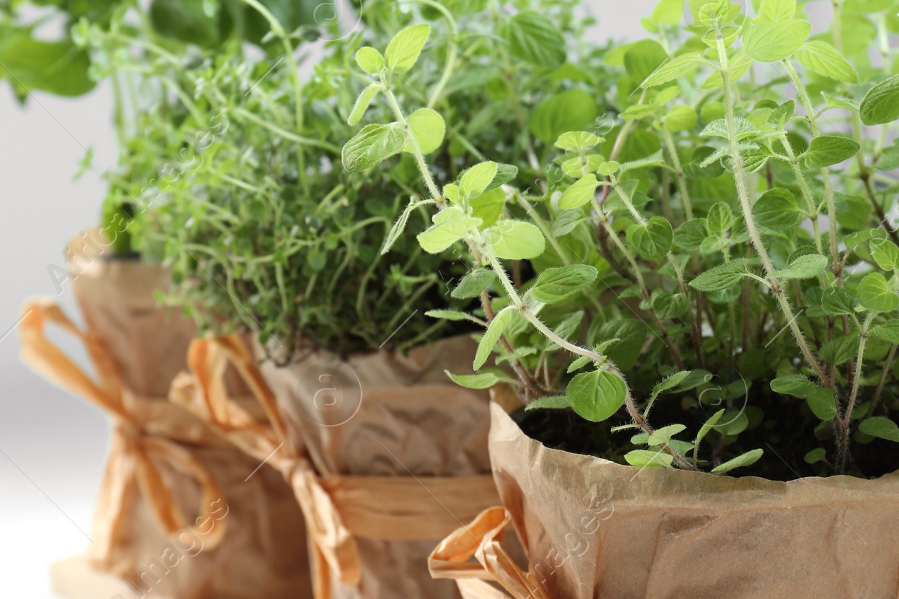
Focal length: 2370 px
Q1. Tell me the distance between the potted herb plant located at <376, 295> and the thyme plant located at <297, 125>. Reply in plain English.
A1. It's about 5.4 cm.

Q2. Work out how far the thyme plant located at <297, 125> is from the camera's viewpoint. Reply in plain English.
A2. Around 67.8 cm.

Q3. Which is farther out, the potted herb plant located at <376, 295> or the plant stem located at <754, 226>? Reply in plain English.
A3. The potted herb plant is deeper.

